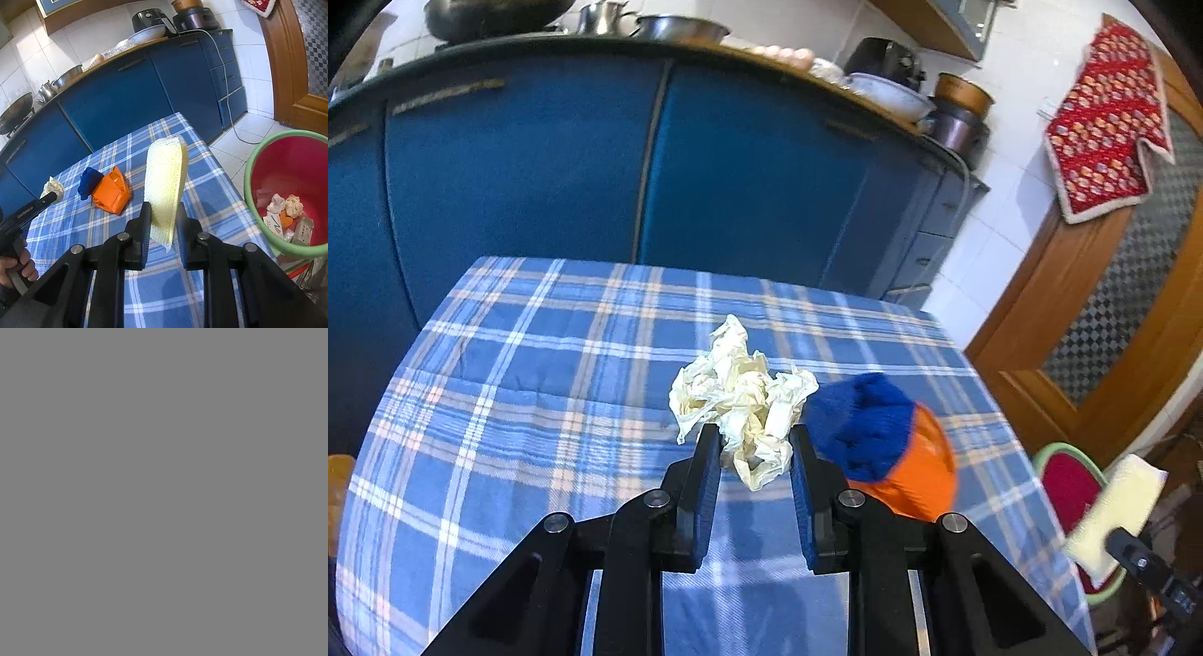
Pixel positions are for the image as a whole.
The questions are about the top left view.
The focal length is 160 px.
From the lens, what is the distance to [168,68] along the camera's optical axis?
2.293 feet

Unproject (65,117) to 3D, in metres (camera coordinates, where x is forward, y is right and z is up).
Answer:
(0.530, -0.410, 0.195)

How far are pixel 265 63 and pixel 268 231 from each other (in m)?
1.21

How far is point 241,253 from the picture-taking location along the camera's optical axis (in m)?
0.06

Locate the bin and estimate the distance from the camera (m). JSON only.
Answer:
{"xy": [248, 177], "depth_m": 0.231}

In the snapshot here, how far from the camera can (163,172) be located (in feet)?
0.33

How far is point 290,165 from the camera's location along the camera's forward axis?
0.28 meters

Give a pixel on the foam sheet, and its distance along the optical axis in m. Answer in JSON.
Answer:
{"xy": [166, 181], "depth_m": 0.100}

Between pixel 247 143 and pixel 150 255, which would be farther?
pixel 247 143

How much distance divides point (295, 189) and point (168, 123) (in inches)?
16.17

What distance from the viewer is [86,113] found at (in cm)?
57.9

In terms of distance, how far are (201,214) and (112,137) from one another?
1.990ft

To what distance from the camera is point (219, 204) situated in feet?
0.61

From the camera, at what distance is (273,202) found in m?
0.35

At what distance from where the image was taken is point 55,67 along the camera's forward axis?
28.46 inches

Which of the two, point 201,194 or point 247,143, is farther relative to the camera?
point 247,143

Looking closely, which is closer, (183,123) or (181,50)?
(183,123)

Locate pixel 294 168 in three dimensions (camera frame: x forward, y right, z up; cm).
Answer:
(27.9, 31.6, -0.8)

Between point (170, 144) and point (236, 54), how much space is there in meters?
1.32
